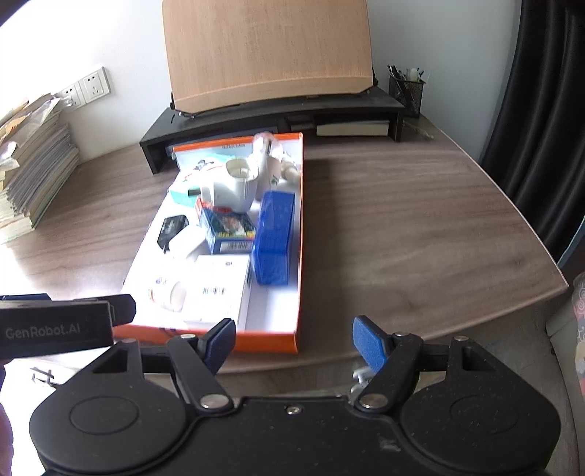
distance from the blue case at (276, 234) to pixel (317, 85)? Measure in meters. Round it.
0.35 m
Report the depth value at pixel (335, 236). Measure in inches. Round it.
Roughly 13 in from the viewpoint.
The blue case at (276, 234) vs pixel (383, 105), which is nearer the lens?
The closer one is the blue case at (276, 234).
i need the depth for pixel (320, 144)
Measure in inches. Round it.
Looks like 19 in.
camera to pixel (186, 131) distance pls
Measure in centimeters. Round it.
Approximately 42 cm.
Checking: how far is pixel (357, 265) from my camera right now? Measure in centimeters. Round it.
The camera is 30 cm from pixel (357, 265).
